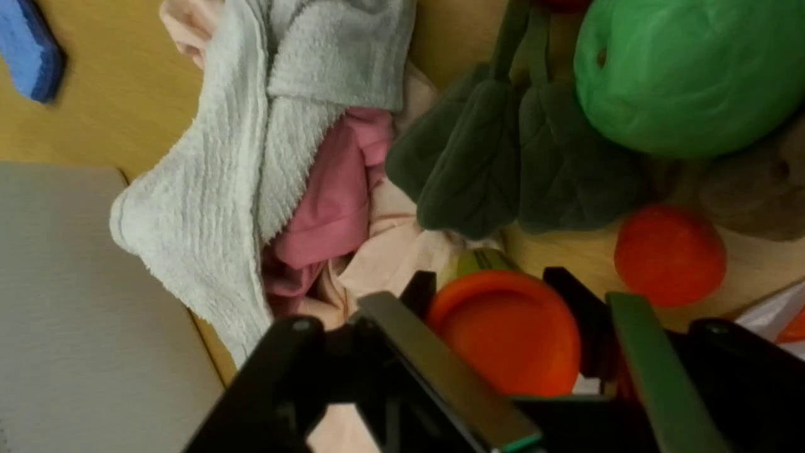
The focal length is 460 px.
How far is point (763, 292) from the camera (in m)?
0.21
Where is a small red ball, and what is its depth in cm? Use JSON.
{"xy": [671, 255], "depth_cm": 19.8}
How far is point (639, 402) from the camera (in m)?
0.09
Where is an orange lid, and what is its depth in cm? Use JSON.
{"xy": [505, 333], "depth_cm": 12.8}
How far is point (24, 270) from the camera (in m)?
0.33
